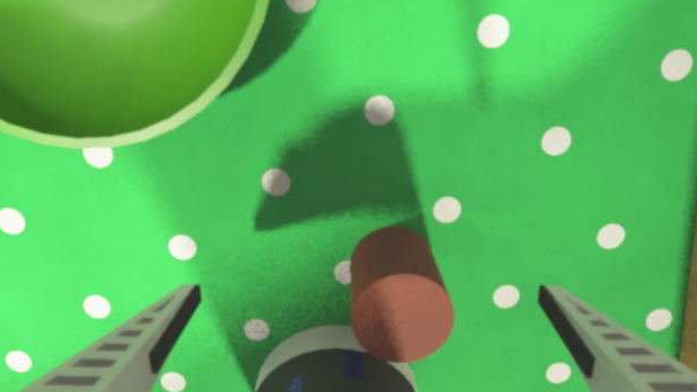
- camera to the cylinder located at x=398, y=296 distance pls
Report lengths in mm.
- 151 millimeters
- How far would I have to move to get from the cylinder located at x=398, y=296 to the surface at x=552, y=130 in a straight line? Report lengths in mm.
- 80 millimeters
- How far does the surface at x=87, y=162 lie from the point of view of this shot? Report lengths in mm.
- 174 millimeters
- Camera distance of the surface at x=552, y=130? Report lengths in mm.
- 172 millimeters
- For this image, determine the depth of the surface at x=86, y=258. Report lengths in mm.
- 186 millimeters
